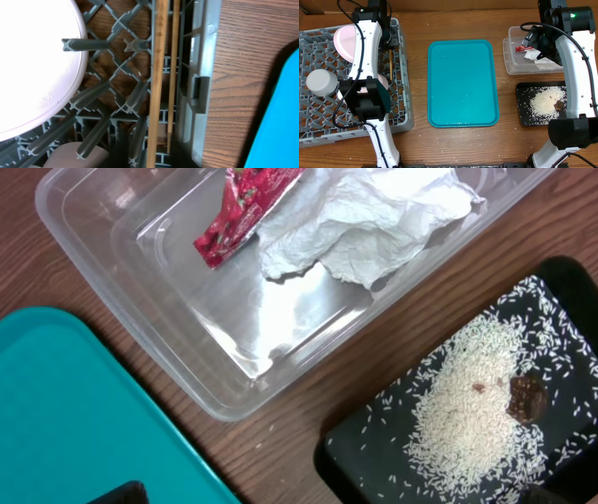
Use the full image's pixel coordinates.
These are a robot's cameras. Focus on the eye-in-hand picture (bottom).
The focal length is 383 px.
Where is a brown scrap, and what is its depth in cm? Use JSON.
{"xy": [524, 397], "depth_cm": 33.7}
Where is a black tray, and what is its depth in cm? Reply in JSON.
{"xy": [592, 355], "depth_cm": 34.8}
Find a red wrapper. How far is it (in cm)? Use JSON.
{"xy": [246, 208], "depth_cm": 28.9}
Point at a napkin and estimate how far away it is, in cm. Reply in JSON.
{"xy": [358, 214], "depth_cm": 26.8}
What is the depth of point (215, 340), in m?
0.334
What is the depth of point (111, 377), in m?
0.330
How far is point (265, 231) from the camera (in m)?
0.306
